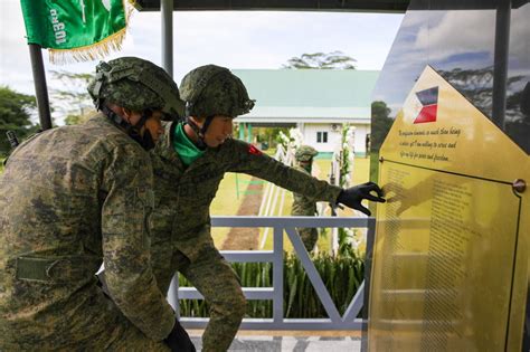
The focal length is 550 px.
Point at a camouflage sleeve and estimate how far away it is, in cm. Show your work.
Location: (131, 244)
Endpoints: (120, 148), (147, 335)
Span in the image = sqrt((147 - 120)^2 + (335 - 148)^2) = 189 px
True span: about 53.3 cm
Distance = focal length * true span / span in the image = 550 * 53.3 / 189 = 155.1 cm
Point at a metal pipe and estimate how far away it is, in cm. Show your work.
Location: (40, 86)
Endpoints: (34, 44), (47, 129)
Span in the image = sqrt((47 - 34)^2 + (129 - 44)^2) = 86 px
True span: about 31.7 cm
Distance = focal length * true span / span in the image = 550 * 31.7 / 86 = 202.7 cm
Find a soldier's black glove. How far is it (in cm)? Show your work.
Location: (359, 196)
Endpoints: (337, 200), (381, 192)
Span in the image = sqrt((381 - 337)^2 + (200 - 192)^2) = 45 px
True span: about 16.9 cm
Distance = focal length * true span / span in the image = 550 * 16.9 / 45 = 206.6 cm
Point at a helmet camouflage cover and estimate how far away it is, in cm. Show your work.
Location: (135, 86)
Endpoints: (95, 76), (183, 103)
Span in the image = sqrt((183 - 95)^2 + (103 - 76)^2) = 92 px
True span: about 27.1 cm
Distance = focal length * true span / span in the image = 550 * 27.1 / 92 = 162.0 cm
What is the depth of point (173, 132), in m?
2.15
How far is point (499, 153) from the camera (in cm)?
128.0
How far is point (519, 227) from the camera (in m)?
1.22
